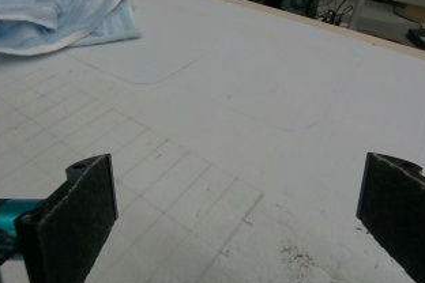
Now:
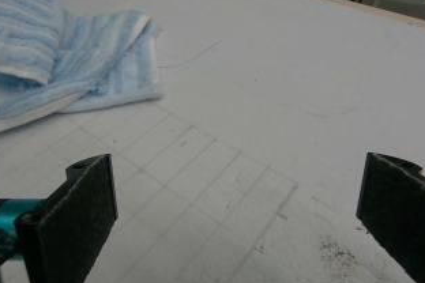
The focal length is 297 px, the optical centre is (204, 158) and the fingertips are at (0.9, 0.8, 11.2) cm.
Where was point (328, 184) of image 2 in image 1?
[292, 192]
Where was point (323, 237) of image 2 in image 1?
[284, 241]
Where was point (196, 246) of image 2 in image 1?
[167, 252]
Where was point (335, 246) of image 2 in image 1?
[295, 250]
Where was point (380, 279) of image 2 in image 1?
[334, 278]
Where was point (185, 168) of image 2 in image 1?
[160, 179]
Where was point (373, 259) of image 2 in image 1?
[329, 260]
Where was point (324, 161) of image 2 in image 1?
[289, 171]
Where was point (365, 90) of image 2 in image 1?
[330, 105]
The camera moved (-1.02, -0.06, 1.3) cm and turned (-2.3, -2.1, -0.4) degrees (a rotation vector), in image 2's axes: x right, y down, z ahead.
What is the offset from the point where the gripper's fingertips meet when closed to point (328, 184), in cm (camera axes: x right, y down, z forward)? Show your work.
In image 1: (292, 192)
Lens distortion: small
Without the rotation = (292, 192) rotated by (2.3, 2.1, 0.4) degrees = (303, 181)
Parallax in x = 303 - 328 = -25 px
Pixels from centre = 303 - 204 = 99 px
Depth = (focal length * move right - pixels from centre * move ahead) / parallax = (297 * (-1.02) - 99 * 1.3) / (-25) = (-302.94 - 128.7) / (-25) = -431.64 / (-25) = 17.3 cm
Right of the camera = (x - centre x) * depth / focal length = (328 - 204) * 17.3 / 297 = 7.2 cm
Down from the camera = (y - centre y) * depth / focal length = (184 - 158) * 17.3 / 297 = 1.5 cm
From the fingertips = (right, down, depth) - fingertips = (7.2, 1.5, 17.3) - (0.9, 0.8, 11.2) = (6.3, 0.7, 6.1) cm
Between the fingers? no
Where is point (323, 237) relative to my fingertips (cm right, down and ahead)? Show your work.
In image 1: (284, 241)
Lens distortion: small
Without the rotation = (284, 241) rotated by (2.3, 2.1, 0.4) degrees = (294, 230)
Parallax in x = 294 - 323 = -29 px
Pixels from centre = 294 - 204 = 90 px
Depth = (focal length * move right - pixels from centre * move ahead) / parallax = (297 * (-1.02) - 90 * 1.3) / (-29) = (-302.94 - 117) / (-29) = -419.94 / (-29) = 14.5 cm
Right of the camera = (x - centre x) * depth / focal length = (323 - 204) * 14.5 / 297 = 5.8 cm
Down from the camera = (y - centre y) * depth / focal length = (237 - 158) * 14.5 / 297 = 3.9 cm
From the fingertips = (right, down, depth) - fingertips = (5.8, 3.9, 14.5) - (0.9, 0.8, 11.2) = (4.9, 3.1, 3.3) cm
Between the fingers? no
